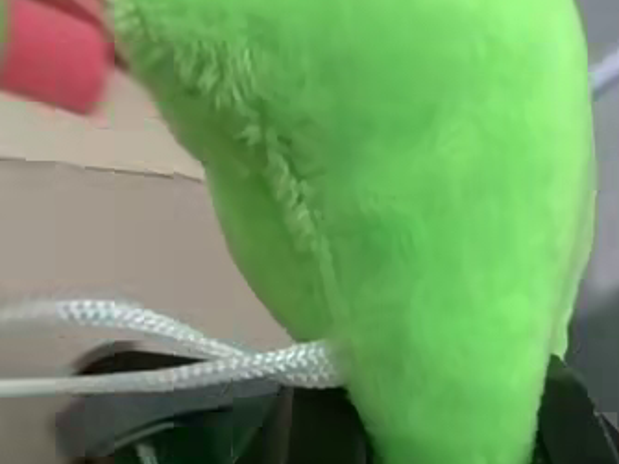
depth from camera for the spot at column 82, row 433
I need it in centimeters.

19.4 centimeters

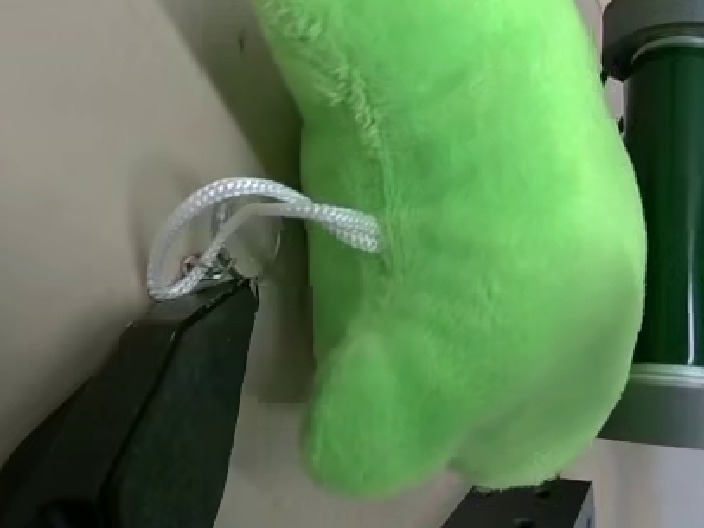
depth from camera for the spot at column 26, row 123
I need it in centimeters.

8.0 centimeters

